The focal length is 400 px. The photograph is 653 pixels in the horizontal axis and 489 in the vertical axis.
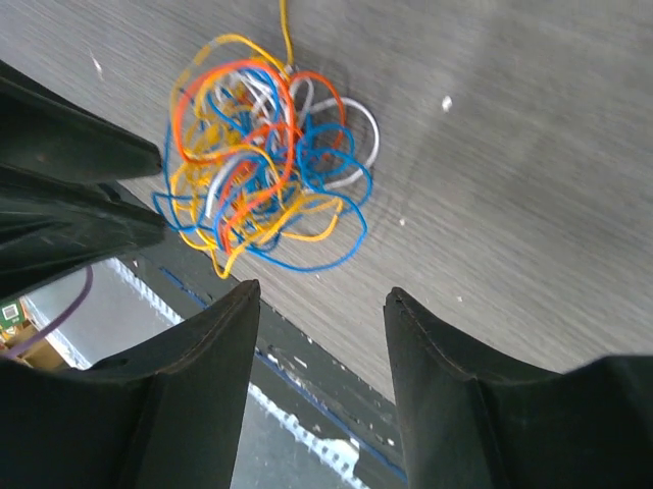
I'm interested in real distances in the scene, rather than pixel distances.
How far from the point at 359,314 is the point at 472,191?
11.1 centimetres

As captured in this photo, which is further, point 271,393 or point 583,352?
point 271,393

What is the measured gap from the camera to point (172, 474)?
7.3cm

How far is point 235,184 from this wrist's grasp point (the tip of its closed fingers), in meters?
0.078

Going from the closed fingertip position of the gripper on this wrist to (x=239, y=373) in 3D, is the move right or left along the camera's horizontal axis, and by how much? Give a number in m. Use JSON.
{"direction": "left", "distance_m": 0.023}

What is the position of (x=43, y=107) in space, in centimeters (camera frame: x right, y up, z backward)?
(-11.1, 5.3, -15.3)

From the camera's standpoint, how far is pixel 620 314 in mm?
162

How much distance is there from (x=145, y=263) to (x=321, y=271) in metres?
0.226

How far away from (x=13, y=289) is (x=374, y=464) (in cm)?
27.2

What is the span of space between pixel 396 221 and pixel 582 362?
108 mm

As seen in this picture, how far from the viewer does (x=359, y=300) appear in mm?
247

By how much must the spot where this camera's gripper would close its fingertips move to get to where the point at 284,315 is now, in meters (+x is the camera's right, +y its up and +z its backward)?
(-0.030, -0.036, -0.151)

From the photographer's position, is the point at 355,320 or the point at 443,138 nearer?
the point at 443,138

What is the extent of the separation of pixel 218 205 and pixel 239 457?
0.377m

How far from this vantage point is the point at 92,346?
0.630 meters

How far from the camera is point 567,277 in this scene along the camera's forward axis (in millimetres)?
169

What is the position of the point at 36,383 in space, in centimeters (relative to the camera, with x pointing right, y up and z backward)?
(-3.0, -1.4, -4.0)

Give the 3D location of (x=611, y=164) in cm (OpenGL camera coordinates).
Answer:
(10.3, 2.9, -14.3)

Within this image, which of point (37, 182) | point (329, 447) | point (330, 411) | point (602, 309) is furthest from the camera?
point (329, 447)

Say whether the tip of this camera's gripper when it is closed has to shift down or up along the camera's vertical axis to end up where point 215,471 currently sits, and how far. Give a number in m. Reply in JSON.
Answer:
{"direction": "down", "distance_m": 0.036}

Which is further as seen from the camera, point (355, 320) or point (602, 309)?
point (355, 320)

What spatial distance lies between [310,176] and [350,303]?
8.6 centimetres

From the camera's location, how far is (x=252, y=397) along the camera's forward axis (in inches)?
15.08

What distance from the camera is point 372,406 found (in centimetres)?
28.5

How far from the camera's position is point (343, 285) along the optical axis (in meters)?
0.250

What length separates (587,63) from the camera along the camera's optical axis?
5.32 inches

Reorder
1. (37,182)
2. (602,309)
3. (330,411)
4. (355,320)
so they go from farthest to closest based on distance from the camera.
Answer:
(330,411)
(355,320)
(602,309)
(37,182)
